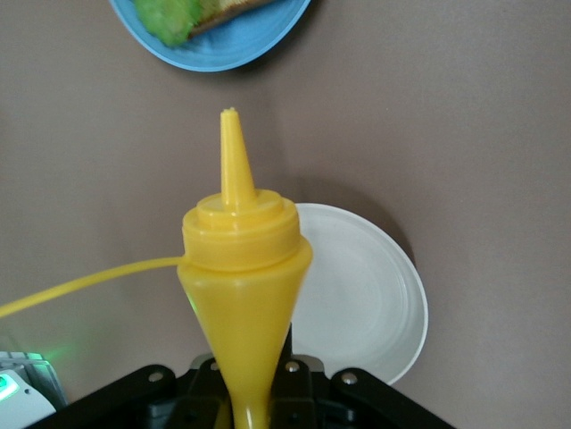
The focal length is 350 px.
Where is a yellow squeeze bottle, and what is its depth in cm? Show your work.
Pixel: (246, 258)
Edges: (184, 256), (299, 285)
Span in the image = sqrt((299 - 184)**2 + (285 - 256)**2) = 119 px
Physical span ~ 3.7 cm
Depth = focal length * physical span / span in the image = 350 * 3.7 / 119 = 10.9 cm
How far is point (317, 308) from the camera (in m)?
0.34
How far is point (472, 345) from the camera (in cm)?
29.9
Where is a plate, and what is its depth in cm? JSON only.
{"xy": [236, 42], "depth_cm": 29.3}
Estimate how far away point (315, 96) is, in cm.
29.2
